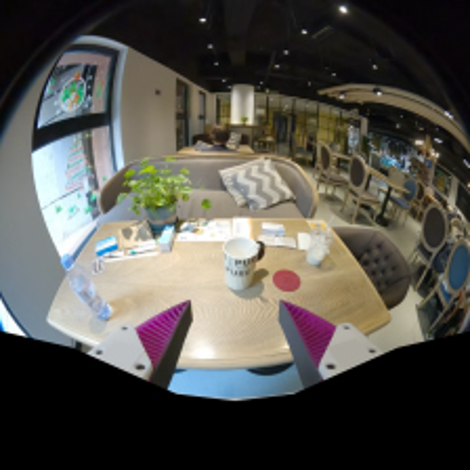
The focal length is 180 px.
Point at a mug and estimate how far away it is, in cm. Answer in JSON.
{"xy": [244, 261], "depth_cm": 43.8}
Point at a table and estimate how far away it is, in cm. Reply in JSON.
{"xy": [221, 326], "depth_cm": 41.4}
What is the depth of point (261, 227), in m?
0.787
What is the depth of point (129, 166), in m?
1.489
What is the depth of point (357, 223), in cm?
240.4
